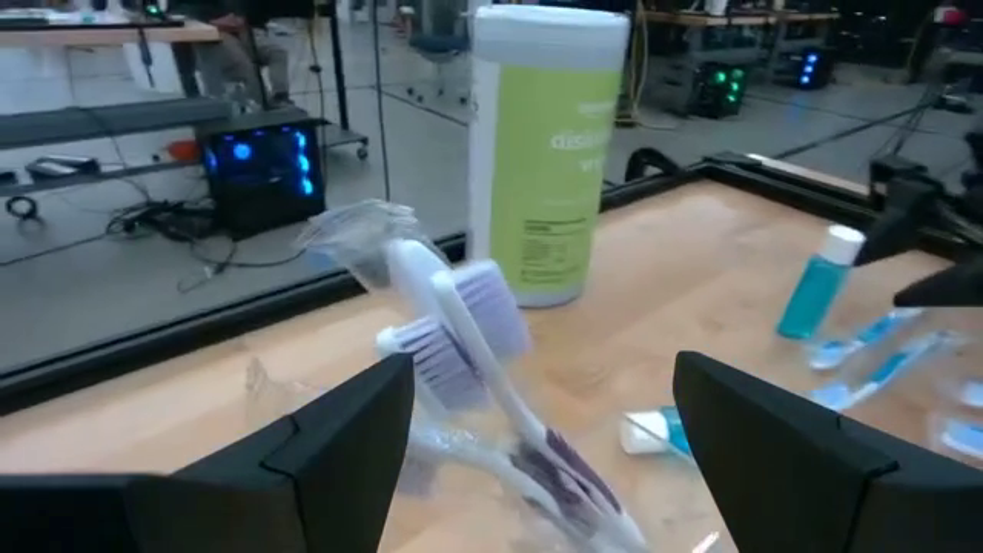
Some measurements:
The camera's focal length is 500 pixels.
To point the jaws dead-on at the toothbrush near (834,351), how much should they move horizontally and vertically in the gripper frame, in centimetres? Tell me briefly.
Shift 24.6 cm right and 12.2 cm down.

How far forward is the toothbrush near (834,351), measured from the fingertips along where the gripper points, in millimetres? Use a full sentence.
Moving straight along its axis, the tool tip reaches the level of the toothbrush near (834,351) after 238 mm.

